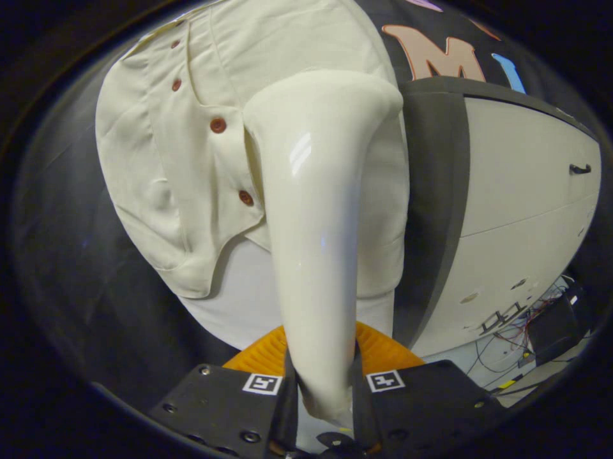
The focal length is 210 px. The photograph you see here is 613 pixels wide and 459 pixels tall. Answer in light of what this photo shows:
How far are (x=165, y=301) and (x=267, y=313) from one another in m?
0.327

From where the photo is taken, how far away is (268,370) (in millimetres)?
79

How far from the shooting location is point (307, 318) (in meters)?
0.080

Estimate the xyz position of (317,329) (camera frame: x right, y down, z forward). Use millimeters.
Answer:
(4, 49, 80)

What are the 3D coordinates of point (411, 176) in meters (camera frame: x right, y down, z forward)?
(0.099, -0.059, 0.176)

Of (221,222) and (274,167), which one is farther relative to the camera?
(221,222)

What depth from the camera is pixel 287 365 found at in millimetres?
84

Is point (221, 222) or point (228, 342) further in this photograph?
point (228, 342)

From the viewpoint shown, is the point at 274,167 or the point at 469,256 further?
the point at 469,256

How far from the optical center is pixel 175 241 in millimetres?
218

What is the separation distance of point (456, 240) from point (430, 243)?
0.098 feet

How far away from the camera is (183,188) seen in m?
0.177

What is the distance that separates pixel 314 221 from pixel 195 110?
0.167 meters

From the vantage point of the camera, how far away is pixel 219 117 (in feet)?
0.458

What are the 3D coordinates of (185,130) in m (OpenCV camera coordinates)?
(-0.112, -0.103, 0.145)

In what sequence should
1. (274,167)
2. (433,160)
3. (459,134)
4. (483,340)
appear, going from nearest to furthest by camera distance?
(274,167) < (459,134) < (433,160) < (483,340)

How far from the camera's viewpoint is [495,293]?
0.238 m

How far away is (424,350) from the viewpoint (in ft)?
1.434

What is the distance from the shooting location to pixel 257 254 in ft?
0.669

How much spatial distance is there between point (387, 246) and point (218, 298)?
23.1 centimetres

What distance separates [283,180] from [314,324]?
0.225ft

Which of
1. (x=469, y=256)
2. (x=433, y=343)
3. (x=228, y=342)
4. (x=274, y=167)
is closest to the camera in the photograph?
(x=274, y=167)

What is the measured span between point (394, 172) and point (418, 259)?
0.133 m
